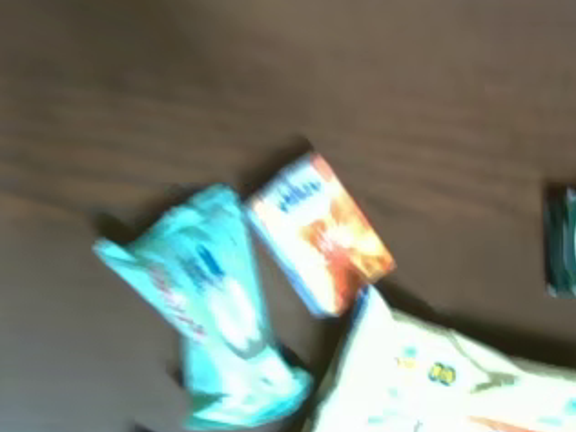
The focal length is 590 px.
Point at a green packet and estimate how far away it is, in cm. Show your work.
Location: (188, 265)
Edge pixels: (162, 215), (260, 423)
Span in pixels = sqrt((260 - 162)^2 + (423 - 215)^2) = 230 px
Real span: about 11.5 cm
Depth = focal length * real span / span in pixels = 590 * 11.5 / 230 = 29.5 cm
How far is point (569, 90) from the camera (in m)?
0.399
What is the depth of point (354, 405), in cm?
30.6
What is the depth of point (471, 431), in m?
0.317
